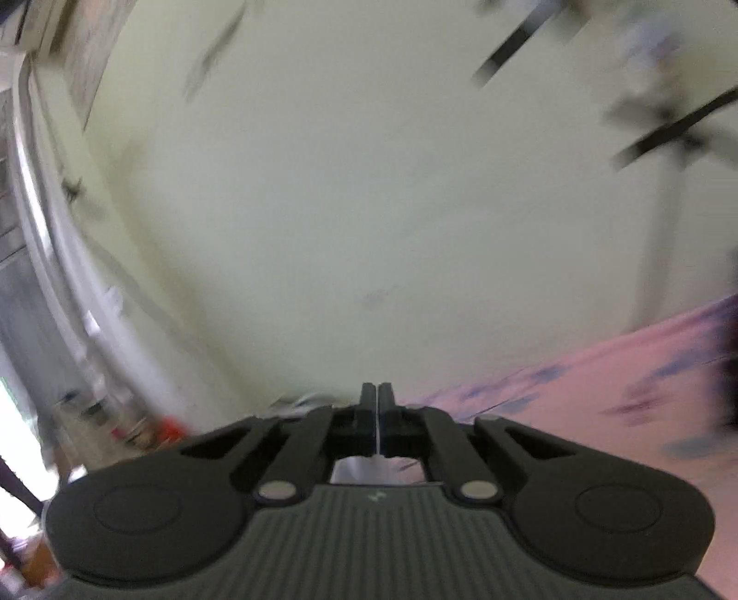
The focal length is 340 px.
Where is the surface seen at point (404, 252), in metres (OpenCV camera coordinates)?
(0.035, -0.078, 0.479)

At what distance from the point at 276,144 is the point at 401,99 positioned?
0.697ft

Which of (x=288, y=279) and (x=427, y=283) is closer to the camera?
(x=427, y=283)

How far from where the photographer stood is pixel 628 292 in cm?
36.3

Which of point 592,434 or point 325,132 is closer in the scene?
point 592,434

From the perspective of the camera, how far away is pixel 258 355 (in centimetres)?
75.7

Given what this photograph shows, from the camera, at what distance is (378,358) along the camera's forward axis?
1.984ft

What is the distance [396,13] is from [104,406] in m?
1.416

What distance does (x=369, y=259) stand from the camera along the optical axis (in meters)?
0.508

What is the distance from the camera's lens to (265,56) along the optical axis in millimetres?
392

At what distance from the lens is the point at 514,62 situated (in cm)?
29.1

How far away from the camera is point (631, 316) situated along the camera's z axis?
37.5 centimetres

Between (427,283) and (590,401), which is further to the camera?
(427,283)

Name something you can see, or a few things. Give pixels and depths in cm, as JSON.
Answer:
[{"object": "bed", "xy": [615, 408], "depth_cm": 33.0}]

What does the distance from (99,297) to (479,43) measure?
1046 mm

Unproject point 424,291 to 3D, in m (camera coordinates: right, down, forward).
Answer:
(0.065, -0.023, 0.498)

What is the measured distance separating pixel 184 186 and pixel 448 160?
21.05 inches

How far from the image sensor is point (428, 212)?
0.433 m
